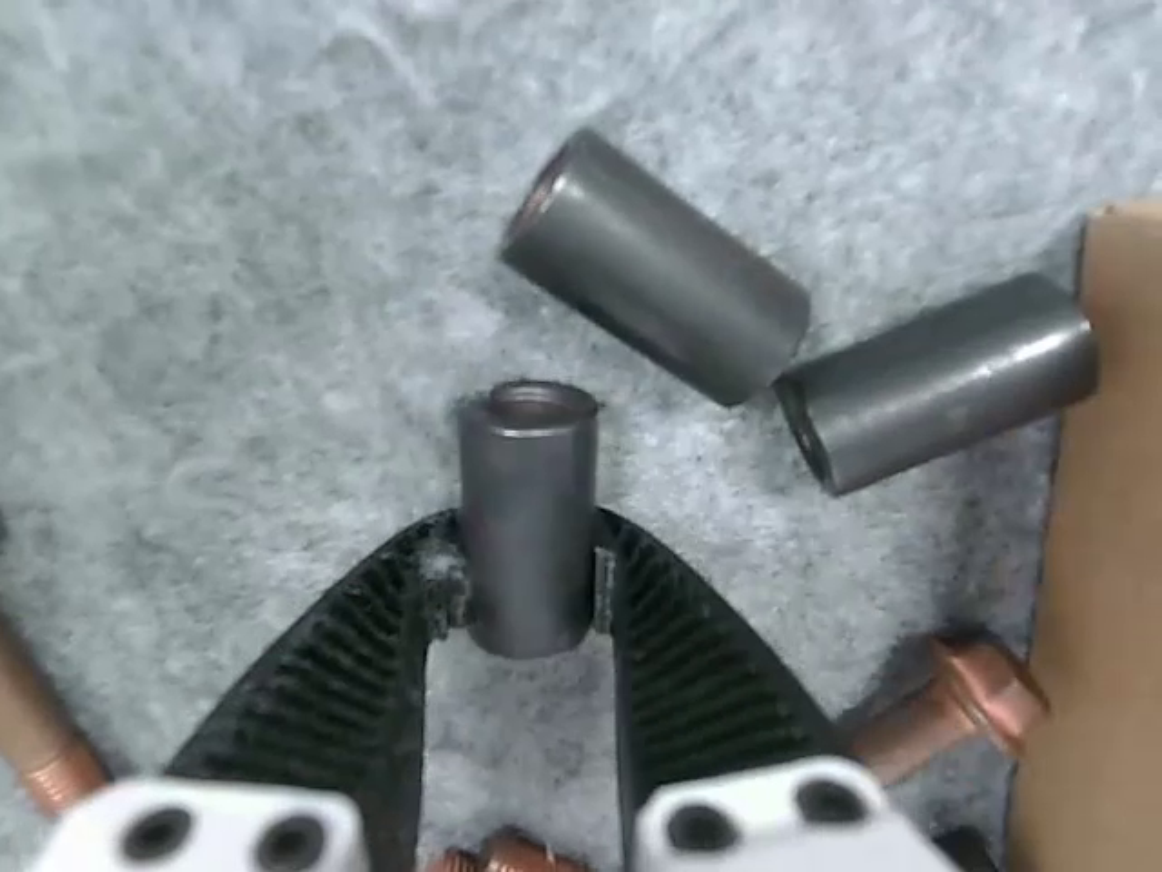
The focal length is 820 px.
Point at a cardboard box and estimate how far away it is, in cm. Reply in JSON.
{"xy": [1106, 544], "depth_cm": 13.0}
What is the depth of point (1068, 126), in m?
0.12
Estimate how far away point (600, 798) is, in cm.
15.9
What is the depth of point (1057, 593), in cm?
14.6
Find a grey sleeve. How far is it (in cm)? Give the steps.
Location: (527, 520)
Edge pixels: (527, 380), (527, 658)
Apparent size = 658 − 380 = 278 px
Physical size ≈ 4.1 cm
Depth = focal length × physical size / apparent size = 820 × 4.1 / 278 = 12.1 cm
